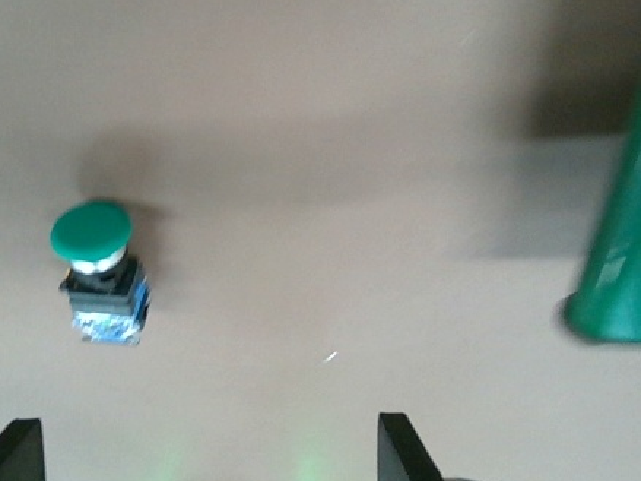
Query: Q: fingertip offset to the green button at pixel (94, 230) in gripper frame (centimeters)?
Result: 6.4 centimeters left, 4.5 centimeters up and 10.8 centimeters forward.
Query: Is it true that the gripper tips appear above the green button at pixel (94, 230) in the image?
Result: No.
